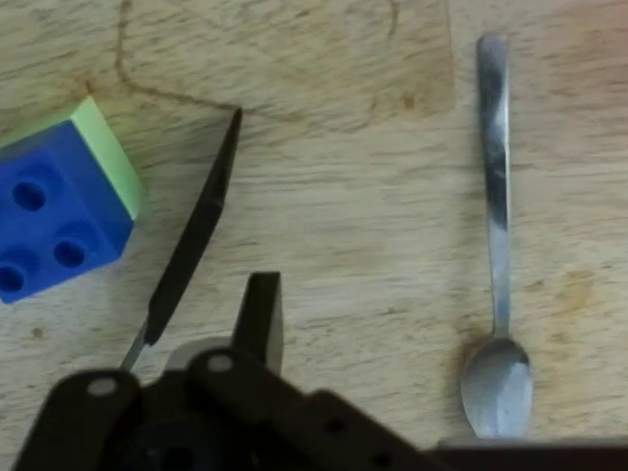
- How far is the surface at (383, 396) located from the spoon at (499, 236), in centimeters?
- Approx. 7.1 centimeters
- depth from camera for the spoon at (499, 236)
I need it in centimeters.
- Approx. 20.6 centimeters
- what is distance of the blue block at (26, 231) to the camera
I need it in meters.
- Approx. 0.152 meters
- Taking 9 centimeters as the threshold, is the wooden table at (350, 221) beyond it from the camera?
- Yes
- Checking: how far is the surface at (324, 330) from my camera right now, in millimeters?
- Approx. 219 millimeters
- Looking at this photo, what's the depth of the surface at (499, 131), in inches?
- Approx. 7.5 inches
